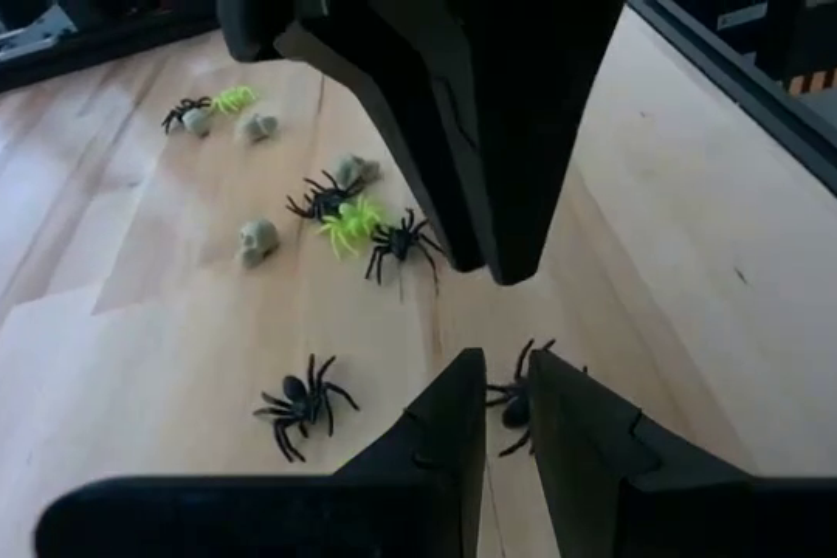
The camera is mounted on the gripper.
- Which vertical edge of the frame is the closest one to the tiny yellow-green plastic spider at (237, 98), left or right?
- left
- Considering only the tiny yellow-green plastic spider at (237, 98) and the black spider at (296, 411), is the black spider at (296, 411) in the background or the foreground?
- the foreground
- Relative to the black spider at (296, 411), is a leftward gripper move in the camera view a move toward or away from it?
- toward
